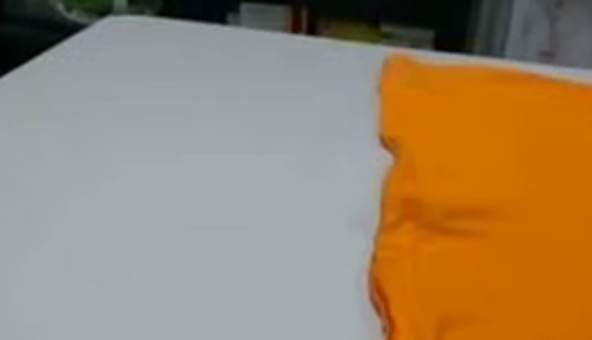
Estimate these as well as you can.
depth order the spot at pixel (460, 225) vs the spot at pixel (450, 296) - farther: The spot at pixel (460, 225)
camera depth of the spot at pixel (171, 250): 31 centimeters
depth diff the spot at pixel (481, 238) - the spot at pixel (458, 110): -16 centimeters
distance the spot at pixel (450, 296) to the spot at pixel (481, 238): 6 centimeters
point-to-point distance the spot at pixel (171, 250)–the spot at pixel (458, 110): 26 centimeters
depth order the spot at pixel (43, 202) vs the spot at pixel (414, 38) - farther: The spot at pixel (414, 38)
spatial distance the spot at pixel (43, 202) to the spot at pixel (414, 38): 161 centimeters
